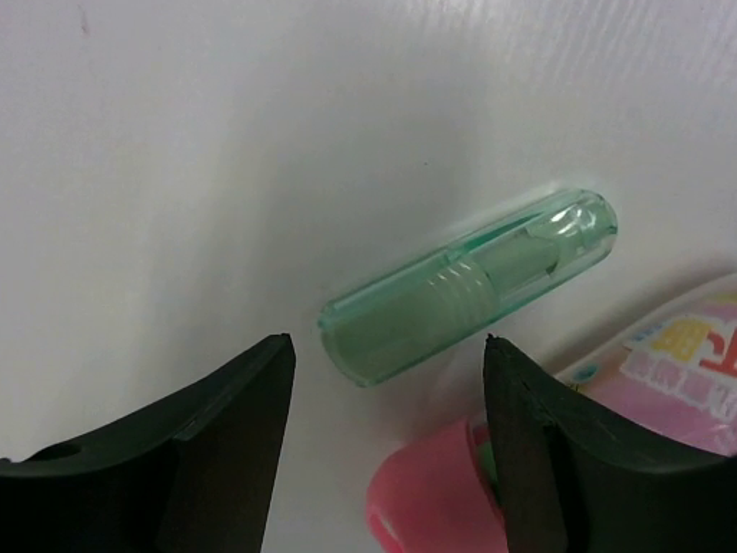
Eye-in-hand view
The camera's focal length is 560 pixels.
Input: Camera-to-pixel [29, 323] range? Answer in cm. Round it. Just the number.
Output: 17
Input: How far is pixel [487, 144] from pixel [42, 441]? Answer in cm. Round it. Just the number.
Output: 17
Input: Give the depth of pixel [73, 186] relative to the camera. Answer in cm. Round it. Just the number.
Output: 16
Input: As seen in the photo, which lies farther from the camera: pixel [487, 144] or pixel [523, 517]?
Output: pixel [487, 144]
